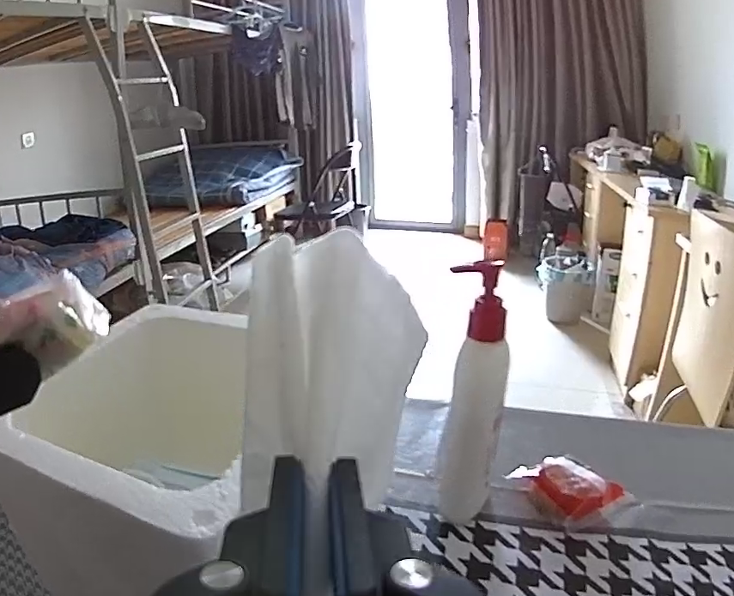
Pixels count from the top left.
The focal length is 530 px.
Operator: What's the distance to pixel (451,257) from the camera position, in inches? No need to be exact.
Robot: 135 inches.
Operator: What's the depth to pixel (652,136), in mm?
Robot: 2585 millimetres.
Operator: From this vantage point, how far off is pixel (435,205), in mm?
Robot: 3969 millimetres.
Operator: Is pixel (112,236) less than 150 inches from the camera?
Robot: Yes.
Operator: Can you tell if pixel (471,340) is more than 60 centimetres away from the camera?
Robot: No.
